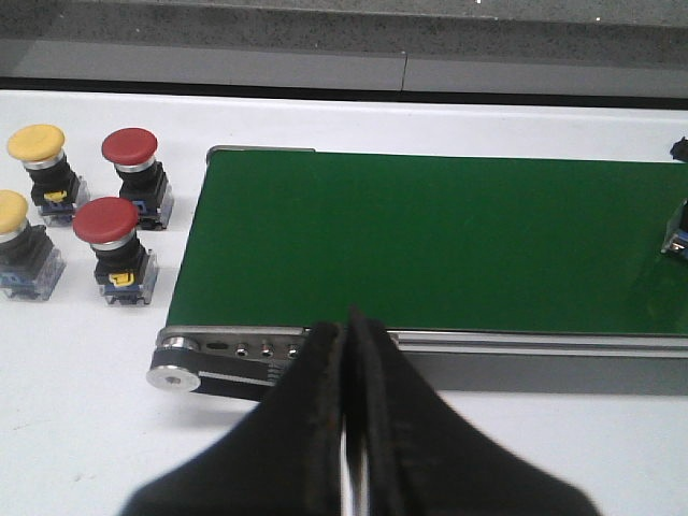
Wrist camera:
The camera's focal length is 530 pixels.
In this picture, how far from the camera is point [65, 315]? 14.5 in
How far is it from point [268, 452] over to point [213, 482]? 0.4 in
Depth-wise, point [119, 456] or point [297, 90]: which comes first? Point [119, 456]
